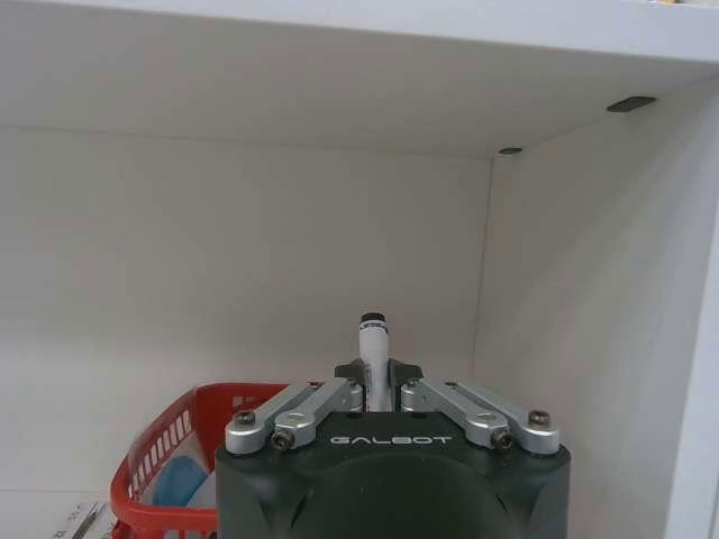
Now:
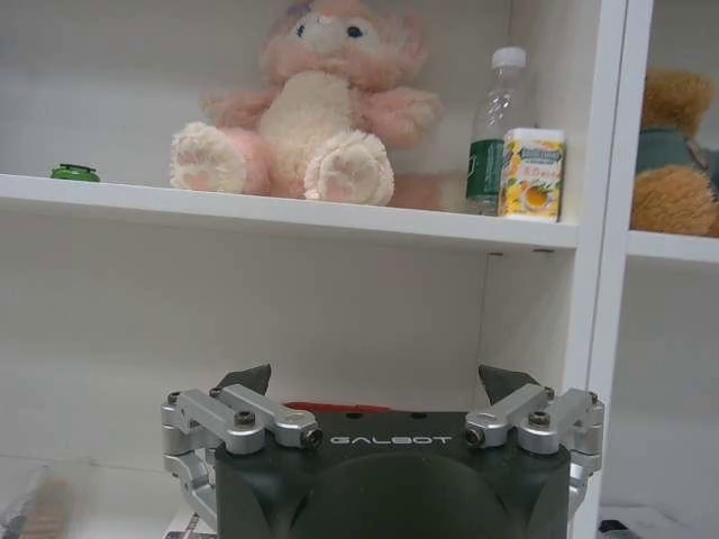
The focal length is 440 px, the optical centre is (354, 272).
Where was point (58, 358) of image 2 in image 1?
out of view
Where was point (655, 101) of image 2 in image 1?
out of view
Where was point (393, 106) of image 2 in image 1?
out of view
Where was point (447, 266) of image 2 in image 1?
[432, 178]
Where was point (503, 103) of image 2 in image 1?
out of view
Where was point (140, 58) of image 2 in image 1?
out of view
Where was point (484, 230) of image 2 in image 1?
[543, 28]
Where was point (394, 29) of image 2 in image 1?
out of view
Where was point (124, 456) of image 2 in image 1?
out of view
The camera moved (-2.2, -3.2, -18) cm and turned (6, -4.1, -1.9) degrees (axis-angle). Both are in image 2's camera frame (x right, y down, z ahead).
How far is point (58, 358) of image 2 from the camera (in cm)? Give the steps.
Same point in image 1: out of view, so can't triangulate
Depth ≈ 57.2 cm
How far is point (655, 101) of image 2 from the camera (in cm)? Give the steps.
Same point in image 1: out of view, so can't triangulate
Depth ≈ 45.2 cm
